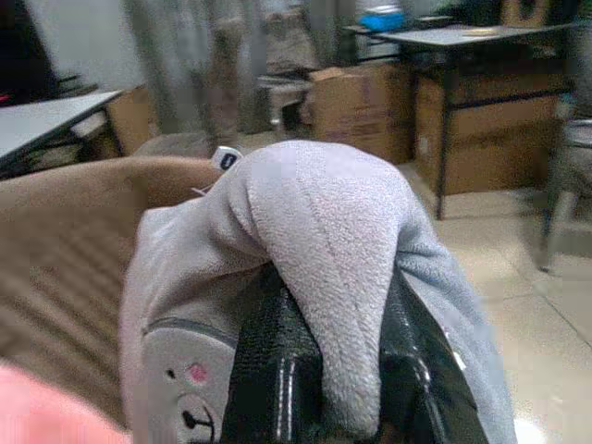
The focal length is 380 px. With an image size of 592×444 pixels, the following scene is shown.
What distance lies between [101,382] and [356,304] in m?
0.60

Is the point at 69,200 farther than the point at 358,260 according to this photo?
Yes

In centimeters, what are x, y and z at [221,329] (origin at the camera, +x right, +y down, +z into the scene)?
(-2.1, 3.0, 10.4)

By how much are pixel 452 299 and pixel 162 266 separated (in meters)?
0.09

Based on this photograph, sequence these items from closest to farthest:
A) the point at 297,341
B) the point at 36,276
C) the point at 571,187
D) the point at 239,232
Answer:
the point at 297,341
the point at 239,232
the point at 36,276
the point at 571,187

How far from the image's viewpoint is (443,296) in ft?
0.34

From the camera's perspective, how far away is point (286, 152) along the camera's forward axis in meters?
0.09

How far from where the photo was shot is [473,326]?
107 millimetres

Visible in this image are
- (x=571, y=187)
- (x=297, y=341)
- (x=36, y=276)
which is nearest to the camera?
(x=297, y=341)

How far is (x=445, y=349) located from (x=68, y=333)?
579 millimetres

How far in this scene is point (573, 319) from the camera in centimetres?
109.2

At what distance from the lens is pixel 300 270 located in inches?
2.59

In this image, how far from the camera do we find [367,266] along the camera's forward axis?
6.4cm

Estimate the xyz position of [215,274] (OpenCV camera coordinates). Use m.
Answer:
(-0.022, 0.014, 0.099)

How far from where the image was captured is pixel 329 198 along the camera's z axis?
0.07 metres

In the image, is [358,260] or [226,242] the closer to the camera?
[358,260]

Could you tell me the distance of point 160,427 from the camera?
12.1 cm

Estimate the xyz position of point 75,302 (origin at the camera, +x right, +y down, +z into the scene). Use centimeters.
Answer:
(-31.7, 11.6, 53.7)

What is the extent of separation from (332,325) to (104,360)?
59.6cm

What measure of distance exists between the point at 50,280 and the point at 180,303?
519 millimetres

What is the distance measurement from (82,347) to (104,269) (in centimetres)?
11.9

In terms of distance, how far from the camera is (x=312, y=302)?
63 mm

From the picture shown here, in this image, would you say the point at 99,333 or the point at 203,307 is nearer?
the point at 203,307
